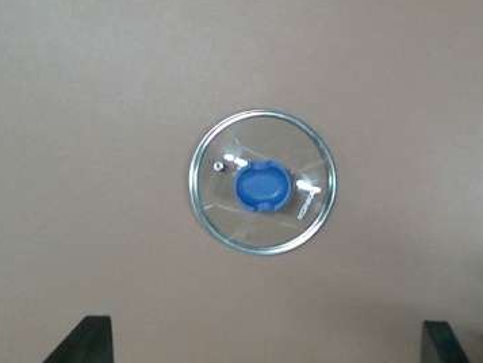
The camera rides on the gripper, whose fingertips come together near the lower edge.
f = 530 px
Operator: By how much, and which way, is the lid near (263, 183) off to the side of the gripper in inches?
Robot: Left 1.2 inches.
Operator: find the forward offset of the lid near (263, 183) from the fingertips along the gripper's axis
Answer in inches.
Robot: ~16.2 inches.
